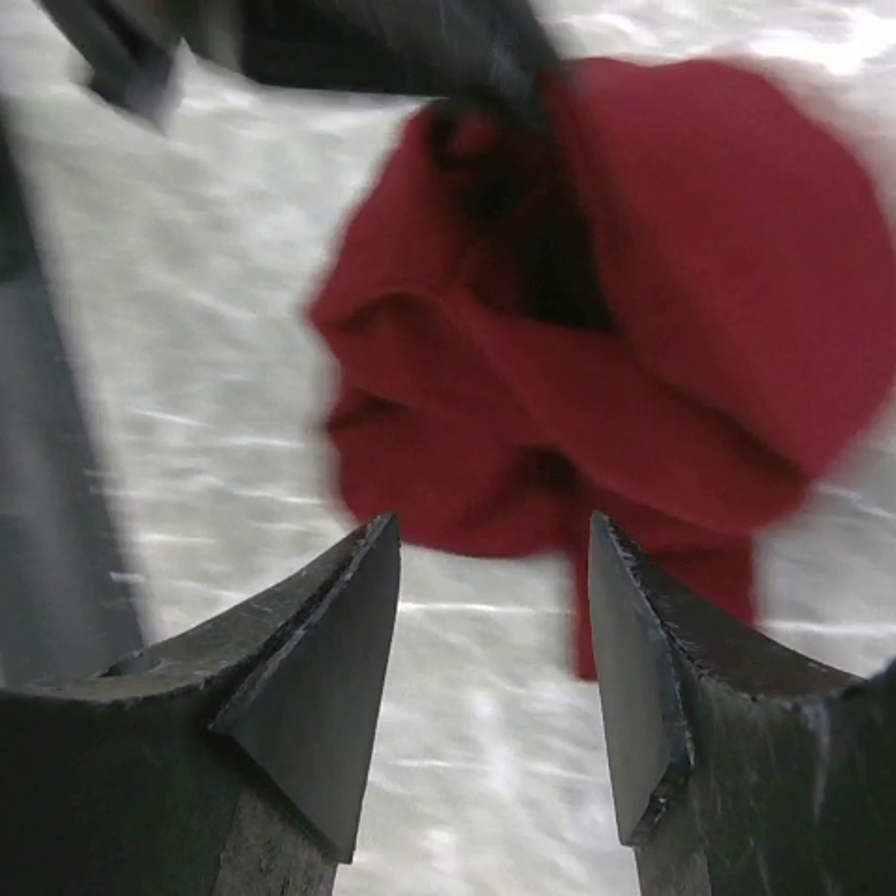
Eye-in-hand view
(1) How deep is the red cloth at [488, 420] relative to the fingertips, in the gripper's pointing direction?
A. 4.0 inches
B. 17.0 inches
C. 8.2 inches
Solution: A
